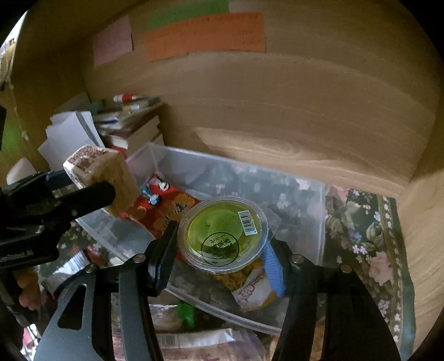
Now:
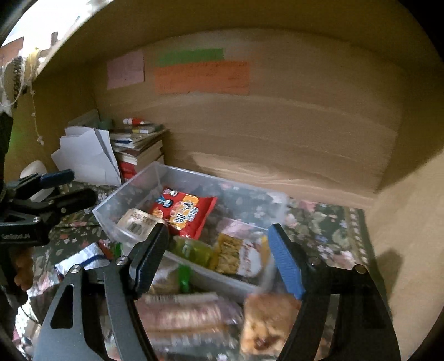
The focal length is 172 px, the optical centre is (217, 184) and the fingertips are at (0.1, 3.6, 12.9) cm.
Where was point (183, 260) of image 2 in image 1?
[184, 291]
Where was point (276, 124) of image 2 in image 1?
[299, 89]
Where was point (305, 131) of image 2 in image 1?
[335, 100]
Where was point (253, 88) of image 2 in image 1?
[268, 43]
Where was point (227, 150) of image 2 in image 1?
[238, 123]
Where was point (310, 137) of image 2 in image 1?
[341, 108]
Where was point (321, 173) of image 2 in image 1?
[353, 153]
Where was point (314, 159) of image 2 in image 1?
[346, 135]
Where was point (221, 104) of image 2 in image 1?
[228, 66]
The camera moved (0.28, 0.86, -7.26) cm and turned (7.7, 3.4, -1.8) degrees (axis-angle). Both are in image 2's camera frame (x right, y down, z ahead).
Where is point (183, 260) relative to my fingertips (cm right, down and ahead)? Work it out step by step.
Same point in image 1: (184, 291)
Lens distortion: too large to triangulate
Estimated depth ~ 15.7 cm
Right of the camera ~ -3.4 cm
Down from the camera ~ 7.6 cm
Offset = (right, down, depth) - fingertips = (-3.4, 7.6, 15.7) - (0.1, 3.6, 12.9) = (-3.5, 4.0, 2.8) cm
Would the fingertips close on that exact spot? no
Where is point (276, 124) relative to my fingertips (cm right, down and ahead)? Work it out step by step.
Same point in image 1: (299, 89)
Lens distortion: too large to triangulate
Estimated depth ~ 28.2 cm
Right of the camera ~ 10.4 cm
Down from the camera ~ -10.7 cm
Offset = (right, down, depth) - fingertips = (10.4, -10.7, 28.2) - (0.1, 3.6, 12.9) = (10.3, -14.3, 15.3) cm
Would the fingertips close on that exact spot? no
